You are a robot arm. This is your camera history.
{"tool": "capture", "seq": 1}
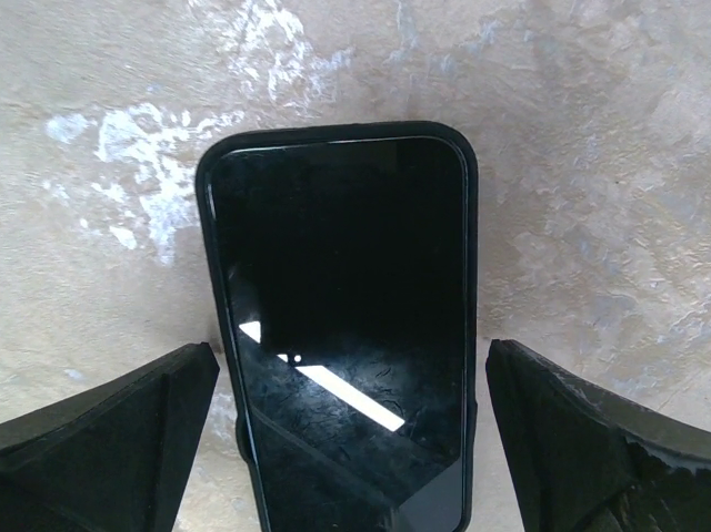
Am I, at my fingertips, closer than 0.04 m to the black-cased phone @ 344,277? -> Yes
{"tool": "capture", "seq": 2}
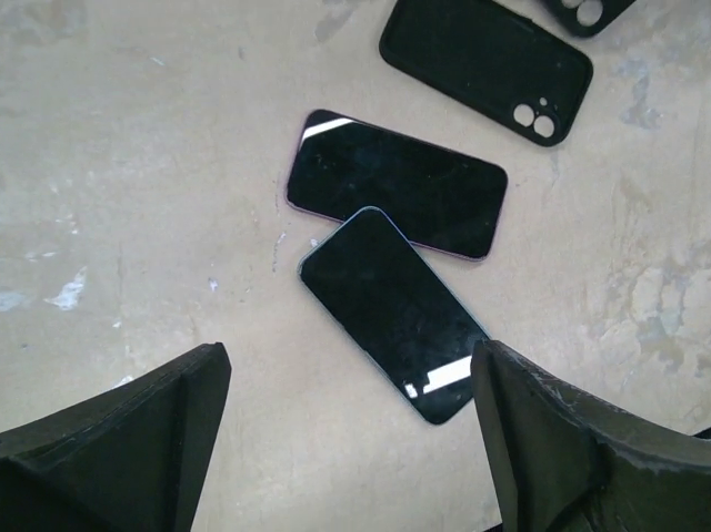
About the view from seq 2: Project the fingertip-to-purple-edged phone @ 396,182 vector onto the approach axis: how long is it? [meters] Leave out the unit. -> 0.181
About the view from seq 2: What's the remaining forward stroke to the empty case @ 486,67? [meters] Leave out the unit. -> 0.257
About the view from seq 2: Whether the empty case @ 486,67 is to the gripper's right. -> Yes
